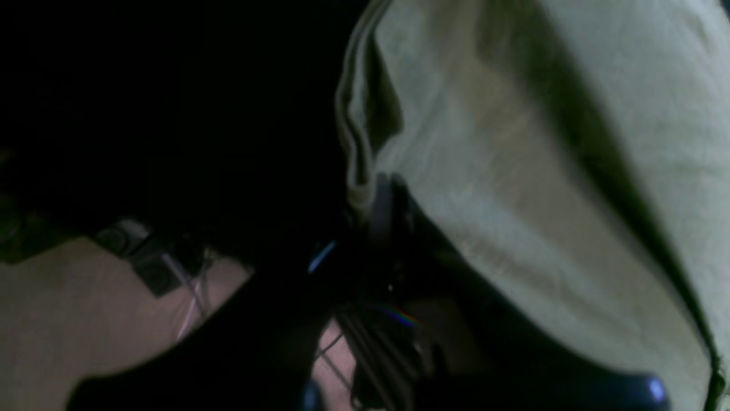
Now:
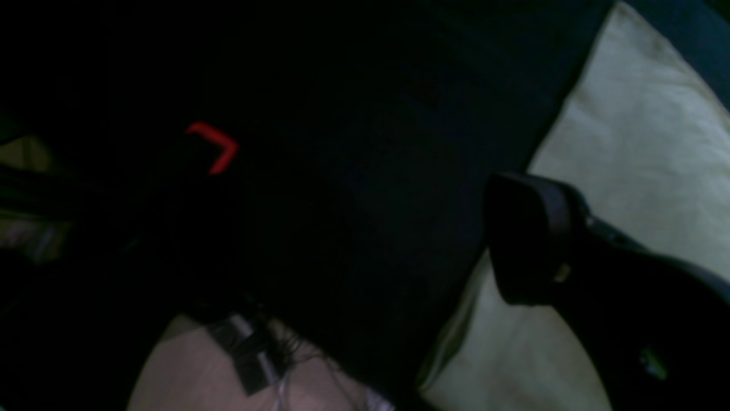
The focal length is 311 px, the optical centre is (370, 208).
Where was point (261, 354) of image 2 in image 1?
[165, 255]
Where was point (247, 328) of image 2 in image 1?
[142, 229]
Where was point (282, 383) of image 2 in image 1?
[197, 282]
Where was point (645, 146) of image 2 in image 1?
out of view
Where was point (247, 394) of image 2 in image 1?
[156, 295]
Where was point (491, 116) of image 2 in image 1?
out of view
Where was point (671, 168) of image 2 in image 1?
out of view
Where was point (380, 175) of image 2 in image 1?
out of view
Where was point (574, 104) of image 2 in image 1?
out of view
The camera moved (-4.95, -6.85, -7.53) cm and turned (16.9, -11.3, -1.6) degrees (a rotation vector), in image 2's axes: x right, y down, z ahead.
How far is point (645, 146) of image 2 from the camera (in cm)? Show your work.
Match in image 1: out of view, so can't triangulate
Depth ≈ 24.1 cm
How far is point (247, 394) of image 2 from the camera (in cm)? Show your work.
Match in image 1: (156, 295)
Lens distortion: small
Corrected for the turn = (156, 295) rotated by (-16.9, 11.3, 1.6) degrees = (213, 383)
Disparity in x = 213 - 247 = -34 px
Pixels from centre = 213 - 370 = -157 px
Depth = (focal length · move right - pixels from centre · move ahead) / disparity = (311 · (-4.95) - (-157) · (-7.53)) / (-34) = (-1539.45 - 1182.21) / (-34) = -2721.66 / (-34) = 80.0 cm
